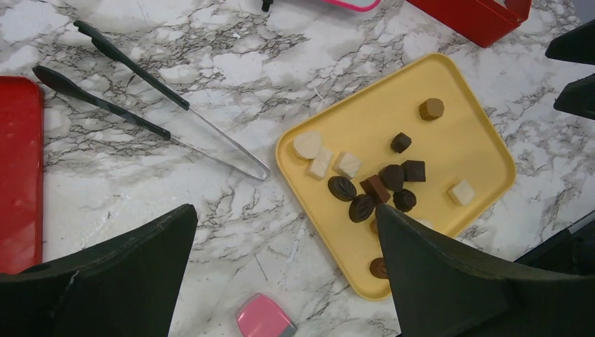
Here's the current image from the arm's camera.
**Question:** Which sits further from the lens, point (x=144, y=305) or the chocolate seen at (x=393, y=177)?
**Answer:** the chocolate seen at (x=393, y=177)

**Question:** I need to know which of point (x=455, y=36) and point (x=410, y=214) is farther from the camera.
**Answer:** point (x=455, y=36)

**Question:** Estimate the distance between the camera and point (x=48, y=307).
**Answer:** approx. 6.1 cm

**Question:** how far away is point (x=415, y=208) from the chocolate seen at (x=393, y=177)
**Answer:** approx. 5.8 cm

